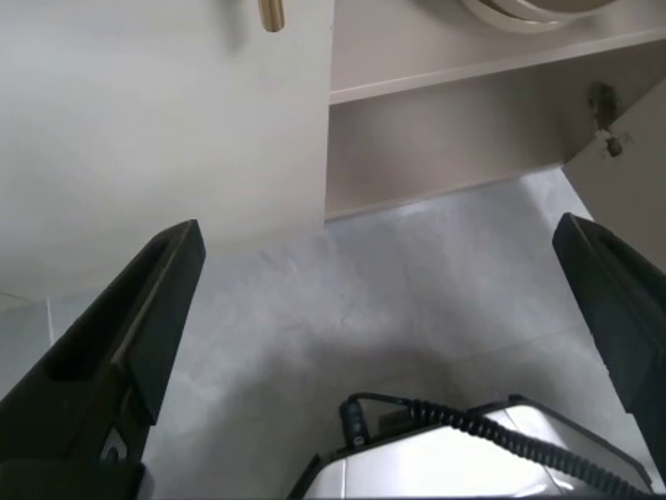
- Quick one: depth of the spot at (x=517, y=319)?
- Approximately 77.1 cm.
- Quick one: depth of the spot at (x=374, y=310)?
- Approximately 76.3 cm.
- Quick one: depth of the spot at (x=587, y=60)?
- Approximately 64.5 cm.
- Quick one: depth of the spot at (x=311, y=231)?
- Approximately 69.6 cm.
